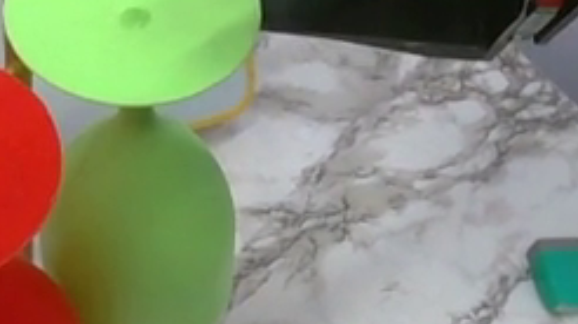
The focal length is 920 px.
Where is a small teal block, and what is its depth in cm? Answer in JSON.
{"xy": [562, 266], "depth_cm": 65.4}
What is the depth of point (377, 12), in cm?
29.1
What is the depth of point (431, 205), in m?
0.680
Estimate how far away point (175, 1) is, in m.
0.277
